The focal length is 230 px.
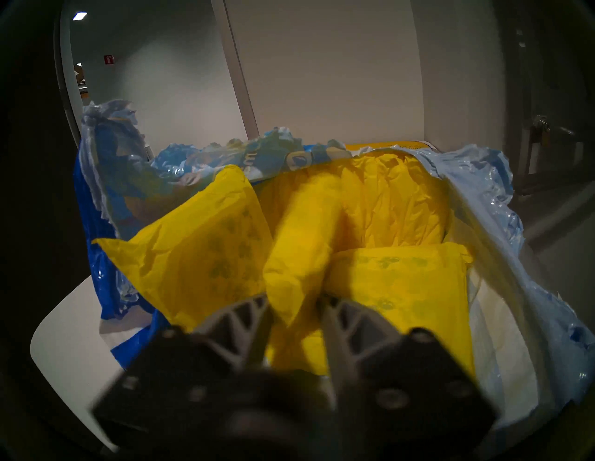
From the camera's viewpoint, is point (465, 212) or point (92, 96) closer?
point (465, 212)

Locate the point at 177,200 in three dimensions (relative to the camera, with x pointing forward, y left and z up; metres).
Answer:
(0.120, 0.066, 0.017)

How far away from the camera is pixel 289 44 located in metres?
0.496

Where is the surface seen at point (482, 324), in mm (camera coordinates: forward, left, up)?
(95, -90, -45)

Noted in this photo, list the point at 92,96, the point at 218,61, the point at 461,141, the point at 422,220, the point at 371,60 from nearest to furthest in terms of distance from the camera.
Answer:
1. the point at 422,220
2. the point at 461,141
3. the point at 371,60
4. the point at 218,61
5. the point at 92,96

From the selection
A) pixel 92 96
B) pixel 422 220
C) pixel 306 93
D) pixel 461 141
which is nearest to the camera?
pixel 422 220

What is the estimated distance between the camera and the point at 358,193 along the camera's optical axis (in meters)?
0.160

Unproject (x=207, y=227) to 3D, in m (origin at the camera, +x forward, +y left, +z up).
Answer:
(0.107, 0.043, 0.002)

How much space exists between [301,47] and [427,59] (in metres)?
0.291

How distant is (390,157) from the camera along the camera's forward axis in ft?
0.469

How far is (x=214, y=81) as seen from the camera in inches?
80.60

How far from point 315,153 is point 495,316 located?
132 mm

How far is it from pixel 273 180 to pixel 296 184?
1.6 cm

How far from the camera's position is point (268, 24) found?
477mm

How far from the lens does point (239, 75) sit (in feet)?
1.845

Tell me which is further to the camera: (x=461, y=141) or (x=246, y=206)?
(x=461, y=141)

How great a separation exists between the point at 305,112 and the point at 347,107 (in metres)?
0.109

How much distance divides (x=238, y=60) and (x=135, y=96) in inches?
107.10

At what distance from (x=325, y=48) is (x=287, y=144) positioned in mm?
527

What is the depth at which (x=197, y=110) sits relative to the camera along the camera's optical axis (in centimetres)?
223.5

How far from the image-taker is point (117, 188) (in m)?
0.092

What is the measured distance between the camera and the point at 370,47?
1.515ft
